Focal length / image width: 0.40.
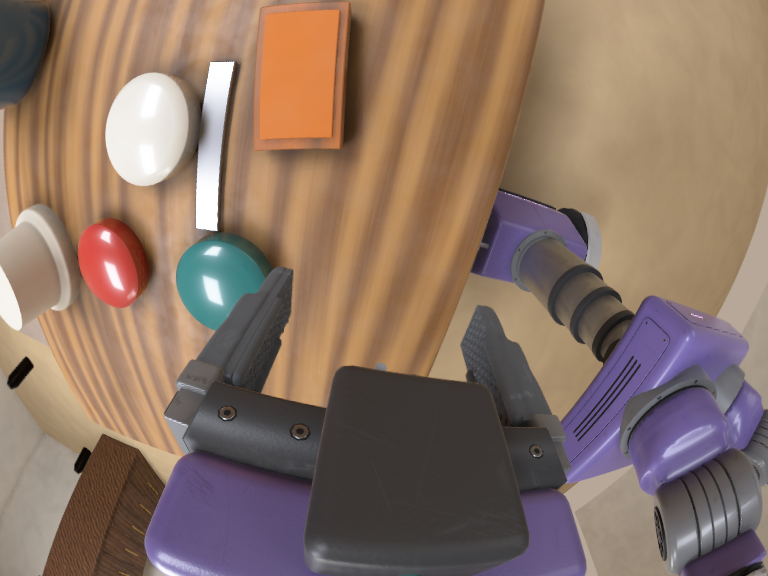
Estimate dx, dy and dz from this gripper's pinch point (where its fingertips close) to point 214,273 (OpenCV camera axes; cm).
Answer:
(-17.4, -2.6, 12.4)

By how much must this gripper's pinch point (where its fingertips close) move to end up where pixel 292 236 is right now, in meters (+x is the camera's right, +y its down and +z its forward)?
(-0.095, -0.065, 0.151)

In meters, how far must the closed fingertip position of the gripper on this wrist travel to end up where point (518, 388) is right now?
0.080

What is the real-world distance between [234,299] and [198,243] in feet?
0.234

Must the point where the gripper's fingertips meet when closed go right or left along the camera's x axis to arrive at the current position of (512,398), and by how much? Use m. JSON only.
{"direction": "right", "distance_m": 0.047}

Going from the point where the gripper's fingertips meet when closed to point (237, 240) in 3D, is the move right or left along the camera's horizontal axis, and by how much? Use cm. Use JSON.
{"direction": "left", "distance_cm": 15.2}

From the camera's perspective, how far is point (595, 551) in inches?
114.06

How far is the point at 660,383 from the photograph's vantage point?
240 mm

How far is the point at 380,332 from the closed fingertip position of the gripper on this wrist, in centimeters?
22.3

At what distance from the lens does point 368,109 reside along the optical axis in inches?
9.91

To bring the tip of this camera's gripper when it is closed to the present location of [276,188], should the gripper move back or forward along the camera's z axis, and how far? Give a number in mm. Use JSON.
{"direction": "forward", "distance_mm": 125}

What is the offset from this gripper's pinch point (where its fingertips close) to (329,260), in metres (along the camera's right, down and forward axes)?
(-0.058, -0.041, 0.168)

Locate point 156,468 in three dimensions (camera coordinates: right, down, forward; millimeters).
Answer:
(-2315, 1837, 2119)

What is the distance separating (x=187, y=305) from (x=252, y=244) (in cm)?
10.7

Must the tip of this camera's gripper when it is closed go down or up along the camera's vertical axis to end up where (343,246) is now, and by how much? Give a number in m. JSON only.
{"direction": "up", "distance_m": 0.055}

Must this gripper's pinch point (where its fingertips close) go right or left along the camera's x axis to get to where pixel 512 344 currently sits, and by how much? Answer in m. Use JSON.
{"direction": "right", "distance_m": 0.058}

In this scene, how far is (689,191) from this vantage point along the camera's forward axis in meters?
1.050

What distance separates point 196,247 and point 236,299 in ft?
0.231

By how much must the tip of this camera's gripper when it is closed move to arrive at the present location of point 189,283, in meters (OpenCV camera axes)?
(-0.210, -0.016, 0.128)

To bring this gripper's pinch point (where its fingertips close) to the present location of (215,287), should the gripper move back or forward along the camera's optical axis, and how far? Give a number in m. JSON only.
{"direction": "forward", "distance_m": 0.132}
